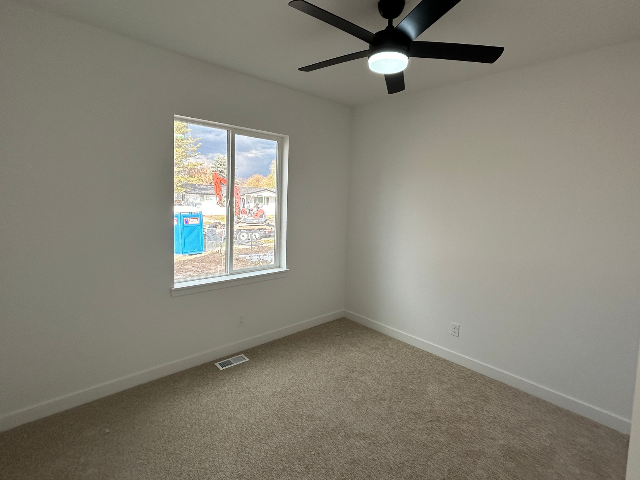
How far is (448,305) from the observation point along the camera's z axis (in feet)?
10.6

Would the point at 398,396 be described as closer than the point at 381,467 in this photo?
No

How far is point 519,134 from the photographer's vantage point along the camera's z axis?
264cm

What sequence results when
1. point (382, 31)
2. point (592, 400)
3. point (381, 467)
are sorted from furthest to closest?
point (592, 400) > point (381, 467) > point (382, 31)

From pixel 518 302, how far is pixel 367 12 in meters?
2.45

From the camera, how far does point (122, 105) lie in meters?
2.34

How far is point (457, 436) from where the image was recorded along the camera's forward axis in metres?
2.22

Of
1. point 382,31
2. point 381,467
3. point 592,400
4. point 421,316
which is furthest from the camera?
point 421,316

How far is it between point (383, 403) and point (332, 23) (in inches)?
97.7

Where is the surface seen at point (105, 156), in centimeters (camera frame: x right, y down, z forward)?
(-150, -59, 231)

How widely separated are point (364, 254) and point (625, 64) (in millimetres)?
2719

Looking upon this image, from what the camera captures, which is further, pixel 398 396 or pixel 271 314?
pixel 271 314

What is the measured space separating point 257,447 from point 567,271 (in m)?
2.48

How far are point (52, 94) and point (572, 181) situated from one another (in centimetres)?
360

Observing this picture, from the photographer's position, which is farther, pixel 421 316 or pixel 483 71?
pixel 421 316

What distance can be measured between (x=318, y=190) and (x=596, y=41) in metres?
2.57

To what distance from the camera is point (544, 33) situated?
2048 millimetres

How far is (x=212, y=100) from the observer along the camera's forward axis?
2.79 metres

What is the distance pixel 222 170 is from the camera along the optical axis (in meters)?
3.08

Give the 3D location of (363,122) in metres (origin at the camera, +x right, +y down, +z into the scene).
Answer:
(0.50, -1.38, 3.81)

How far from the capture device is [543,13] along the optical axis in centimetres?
183

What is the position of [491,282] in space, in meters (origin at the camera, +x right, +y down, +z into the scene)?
(1.48, 0.36, 2.90)

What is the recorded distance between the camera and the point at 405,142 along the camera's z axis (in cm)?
343
